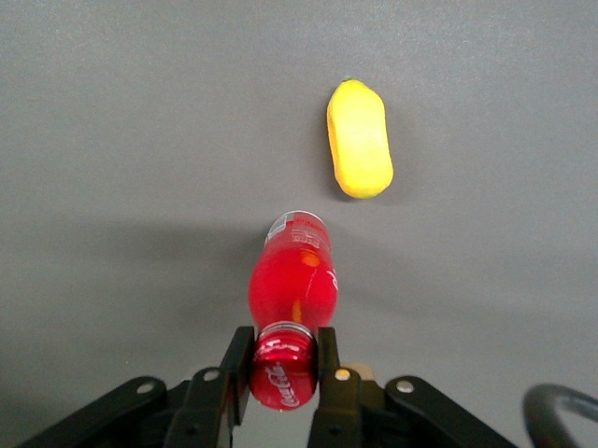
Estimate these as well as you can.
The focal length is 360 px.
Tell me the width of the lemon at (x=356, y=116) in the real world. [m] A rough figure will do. 0.04 m
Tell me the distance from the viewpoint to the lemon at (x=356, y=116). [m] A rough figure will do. 0.24 m
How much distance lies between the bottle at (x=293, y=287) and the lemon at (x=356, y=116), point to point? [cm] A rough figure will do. 13 cm
